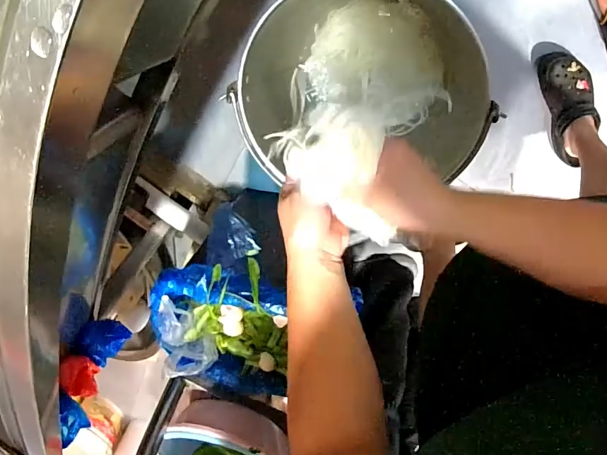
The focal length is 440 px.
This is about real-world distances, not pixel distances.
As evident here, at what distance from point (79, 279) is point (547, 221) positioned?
612 millimetres

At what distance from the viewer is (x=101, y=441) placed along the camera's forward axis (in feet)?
5.782

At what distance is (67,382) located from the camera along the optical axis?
59.8 centimetres

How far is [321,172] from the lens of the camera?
15.12 inches

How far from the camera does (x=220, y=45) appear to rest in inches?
36.98

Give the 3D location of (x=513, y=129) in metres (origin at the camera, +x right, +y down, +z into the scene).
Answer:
(0.438, -0.208, 0.824)

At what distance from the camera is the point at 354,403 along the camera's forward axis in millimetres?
381

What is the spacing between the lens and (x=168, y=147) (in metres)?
1.000

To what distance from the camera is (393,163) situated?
352 mm

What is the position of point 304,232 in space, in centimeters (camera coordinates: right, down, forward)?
(0.1, 0.4, 41.2)

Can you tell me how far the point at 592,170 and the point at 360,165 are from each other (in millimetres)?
539

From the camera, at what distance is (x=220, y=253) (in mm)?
727

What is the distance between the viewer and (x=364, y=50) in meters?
0.712

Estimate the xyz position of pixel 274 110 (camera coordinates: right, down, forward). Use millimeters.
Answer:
(-55, -195, 722)
